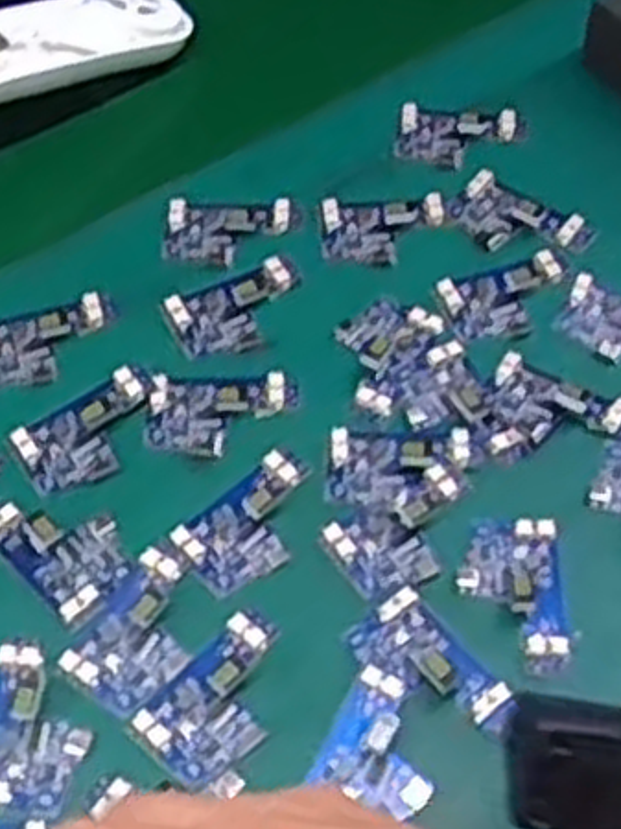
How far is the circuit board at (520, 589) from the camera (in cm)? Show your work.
Edges: (531, 518), (531, 673)
Physical size ≈ 5.4 cm
Apparent size = 673 - 518 = 155 px
Focal length ≈ 1330 px
Depth = focal length · physical size / apparent size = 1330 · 5.4 / 155 = 46.3 cm
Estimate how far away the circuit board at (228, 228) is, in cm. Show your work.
Edges: (164, 224), (296, 223)
Physical size ≈ 5.6 cm
Apparent size = √((296 - 164)² + (224 - 223)²) = 132 px
Depth = focal length · physical size / apparent size = 1330 · 5.6 / 132 = 56.4 cm
